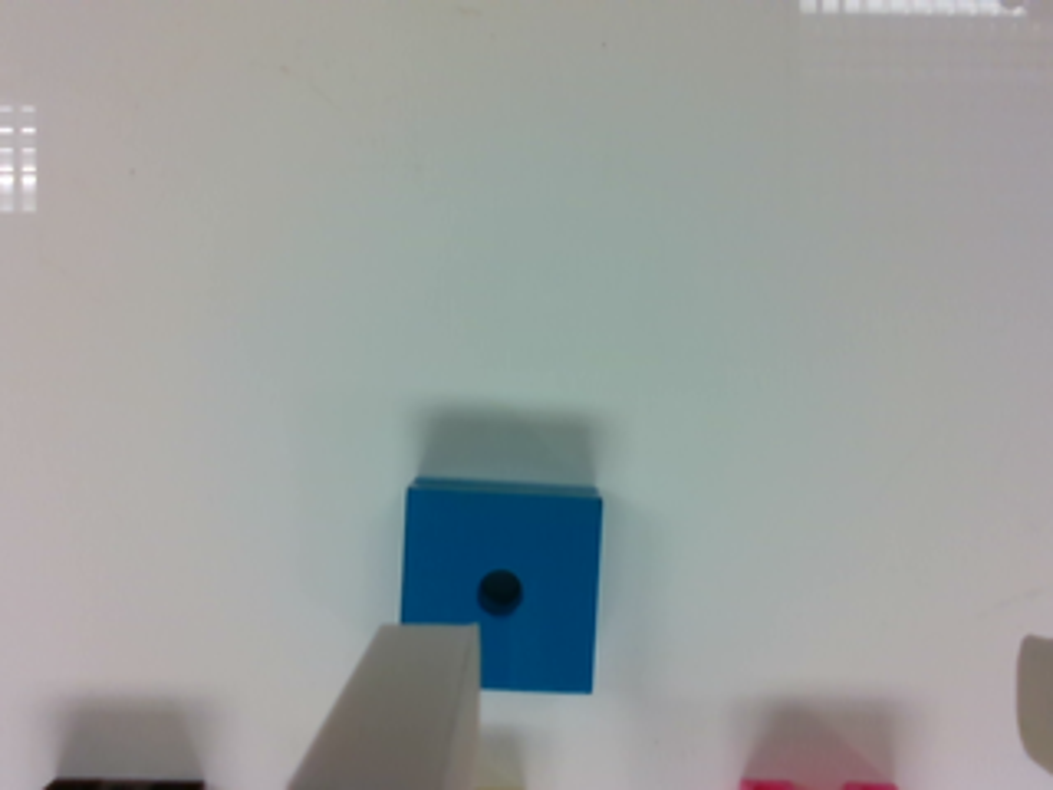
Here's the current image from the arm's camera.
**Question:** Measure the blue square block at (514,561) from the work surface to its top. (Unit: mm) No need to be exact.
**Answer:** It stands 28mm high.

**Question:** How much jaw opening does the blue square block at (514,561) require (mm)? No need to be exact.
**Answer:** Approximately 68mm.

